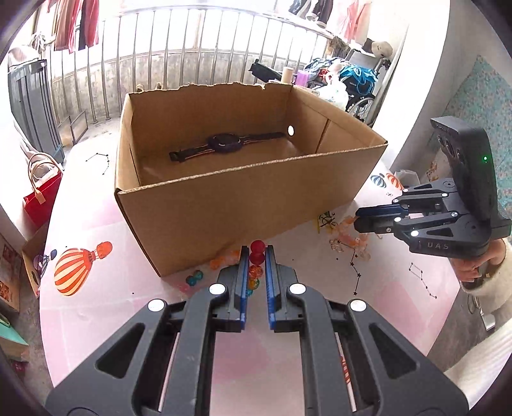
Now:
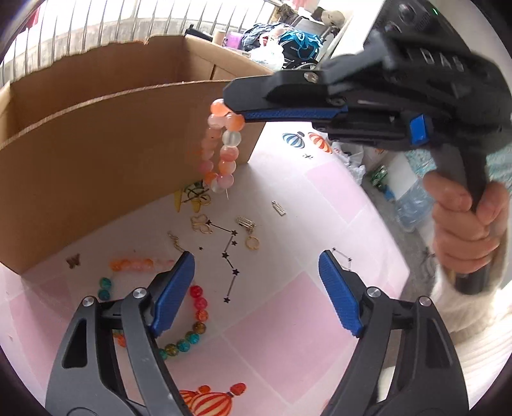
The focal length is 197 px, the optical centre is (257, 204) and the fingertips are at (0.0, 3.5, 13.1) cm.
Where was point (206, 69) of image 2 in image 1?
[320, 121]
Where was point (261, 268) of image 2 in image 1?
[372, 273]
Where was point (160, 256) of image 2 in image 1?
[312, 263]
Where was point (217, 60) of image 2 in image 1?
[330, 115]
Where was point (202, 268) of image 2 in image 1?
[339, 272]
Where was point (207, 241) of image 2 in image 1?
[340, 254]
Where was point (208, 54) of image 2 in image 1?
[319, 108]
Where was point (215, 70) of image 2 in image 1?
[328, 123]
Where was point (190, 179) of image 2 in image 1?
[320, 211]
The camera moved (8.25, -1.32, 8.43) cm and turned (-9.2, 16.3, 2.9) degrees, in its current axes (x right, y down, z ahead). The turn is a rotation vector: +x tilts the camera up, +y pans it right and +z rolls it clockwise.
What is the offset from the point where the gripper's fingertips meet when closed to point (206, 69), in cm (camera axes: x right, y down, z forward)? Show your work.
Same point in image 1: (320, 121)
Lens distortion: too large to triangulate
Depth by eye ≈ 20.8 cm
Right of the camera ≈ -6.6 cm
Down from the camera ≈ -17.7 cm
From the fingertips = (right, down, depth) - fingertips = (-6.6, -17.7, 20.8) - (0.0, 3.5, 13.1) = (-6.6, -21.2, 7.7) cm
Between the fingers? no
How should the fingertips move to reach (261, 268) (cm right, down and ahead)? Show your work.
Same point in image 1: (372, 273)
Lens distortion: too large to triangulate
Depth by eye ≈ 17.3 cm
Right of the camera ≈ 0.4 cm
Down from the camera ≈ 5.8 cm
From the fingertips = (right, down, depth) - fingertips = (0.4, 5.8, 17.3) - (0.0, 3.5, 13.1) = (0.4, 2.3, 4.2) cm
Between the fingers? no
